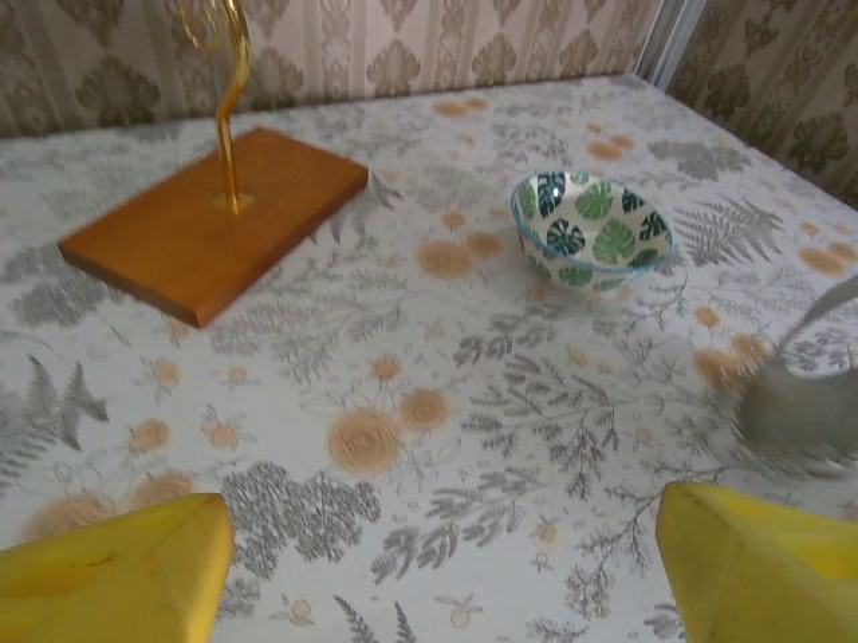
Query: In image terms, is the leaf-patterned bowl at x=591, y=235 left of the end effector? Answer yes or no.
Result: No
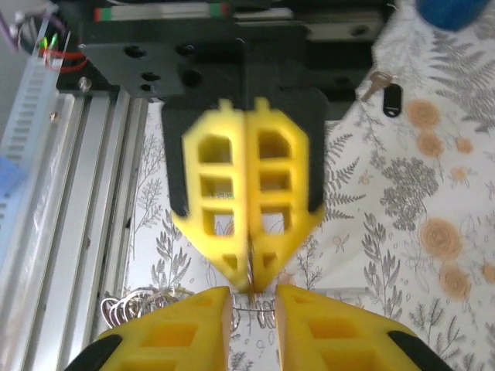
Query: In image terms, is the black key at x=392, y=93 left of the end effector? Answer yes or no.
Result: No
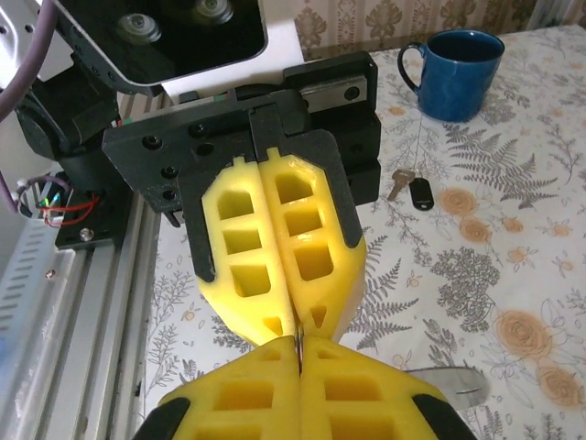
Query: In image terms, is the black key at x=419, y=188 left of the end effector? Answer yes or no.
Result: No
